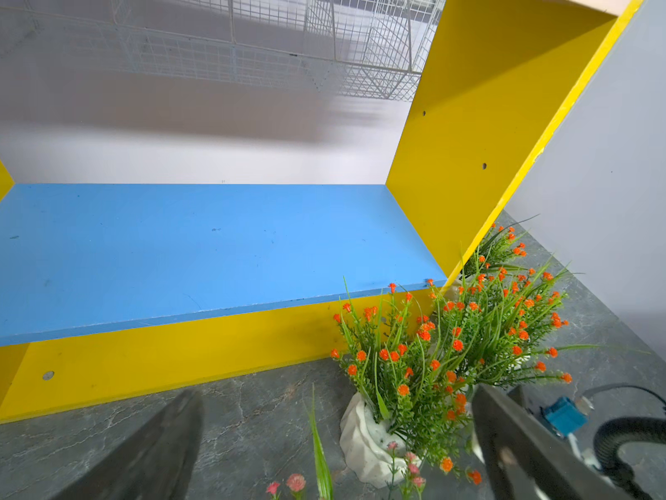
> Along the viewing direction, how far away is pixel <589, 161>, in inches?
25.3 inches
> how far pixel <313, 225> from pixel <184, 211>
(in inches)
6.4 inches
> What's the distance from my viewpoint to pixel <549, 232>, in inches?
28.4 inches
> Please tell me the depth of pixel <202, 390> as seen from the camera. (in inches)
13.7 inches
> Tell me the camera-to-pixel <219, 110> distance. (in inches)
19.4 inches
